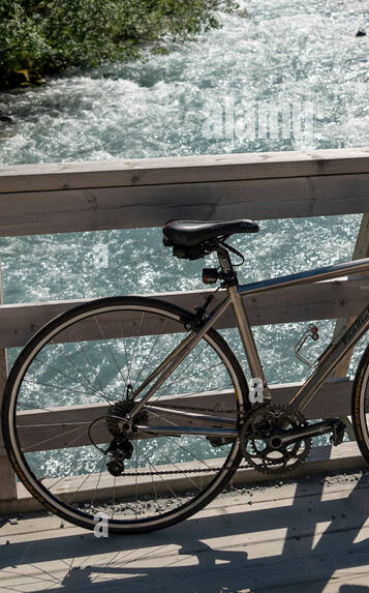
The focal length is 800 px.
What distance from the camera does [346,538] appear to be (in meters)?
3.44

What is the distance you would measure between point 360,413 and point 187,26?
68.3 ft

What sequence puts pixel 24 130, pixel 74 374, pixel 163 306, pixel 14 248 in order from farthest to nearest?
pixel 24 130
pixel 14 248
pixel 74 374
pixel 163 306

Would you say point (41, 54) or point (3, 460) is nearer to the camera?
point (3, 460)

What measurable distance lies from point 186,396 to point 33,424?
0.63 m

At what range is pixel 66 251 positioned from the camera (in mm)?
10394

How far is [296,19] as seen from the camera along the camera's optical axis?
29.3m

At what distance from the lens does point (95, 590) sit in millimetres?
3264

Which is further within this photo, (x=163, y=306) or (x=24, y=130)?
(x=24, y=130)

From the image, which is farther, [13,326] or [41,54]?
[41,54]

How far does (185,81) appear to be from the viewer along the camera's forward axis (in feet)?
61.0

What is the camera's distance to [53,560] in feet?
11.3

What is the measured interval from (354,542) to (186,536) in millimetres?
693

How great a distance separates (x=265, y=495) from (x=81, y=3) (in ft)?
53.1

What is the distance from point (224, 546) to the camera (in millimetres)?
3442

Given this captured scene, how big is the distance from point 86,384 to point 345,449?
3.38m

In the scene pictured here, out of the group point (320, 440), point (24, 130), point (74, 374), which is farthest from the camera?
point (24, 130)

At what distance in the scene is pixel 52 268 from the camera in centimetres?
994

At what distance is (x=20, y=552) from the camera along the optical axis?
3.47 m

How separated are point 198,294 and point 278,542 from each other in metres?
1.06

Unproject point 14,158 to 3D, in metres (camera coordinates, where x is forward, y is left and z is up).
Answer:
(13.49, 2.83, 2.33)

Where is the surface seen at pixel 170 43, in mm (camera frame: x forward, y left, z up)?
(22833, 455, 7418)

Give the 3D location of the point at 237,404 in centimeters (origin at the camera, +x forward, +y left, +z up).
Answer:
(349, -23, -44)
